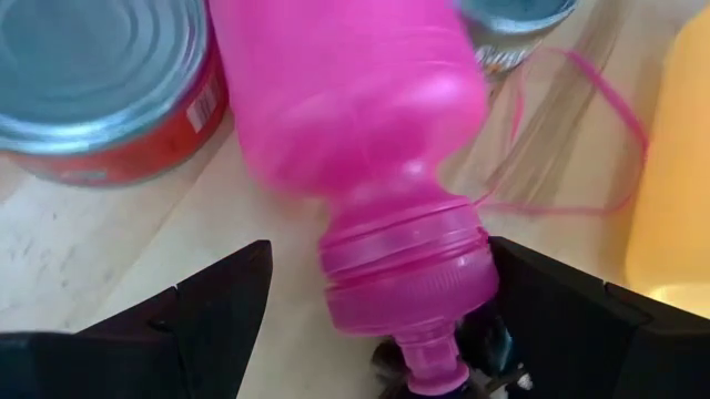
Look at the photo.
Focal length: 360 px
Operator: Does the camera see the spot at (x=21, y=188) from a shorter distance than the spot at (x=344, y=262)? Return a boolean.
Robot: False
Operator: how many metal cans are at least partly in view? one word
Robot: Two
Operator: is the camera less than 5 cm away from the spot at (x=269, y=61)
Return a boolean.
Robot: False
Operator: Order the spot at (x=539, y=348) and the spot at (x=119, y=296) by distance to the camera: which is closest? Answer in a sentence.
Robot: Comparing the spot at (x=539, y=348) with the spot at (x=119, y=296), the nearer to the camera is the spot at (x=539, y=348).
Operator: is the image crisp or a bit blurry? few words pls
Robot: A bit blurry
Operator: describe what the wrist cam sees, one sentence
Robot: A pink plastic bottle lies on a light wood-look surface between black gripper fingers, with metal cans, a loop of pink string and a yellow-orange object around it.
